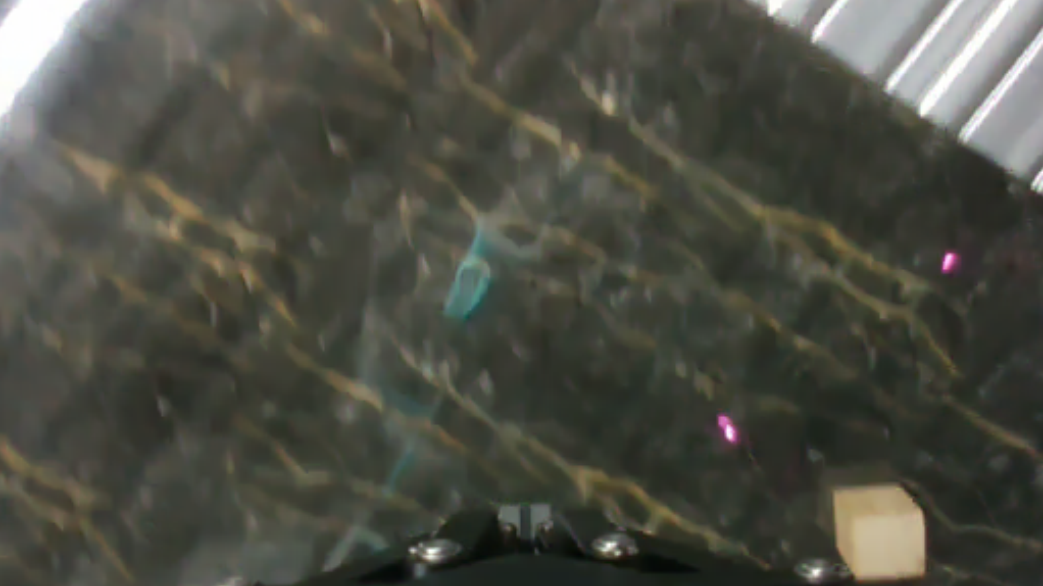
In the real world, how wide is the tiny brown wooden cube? 3.6 cm.
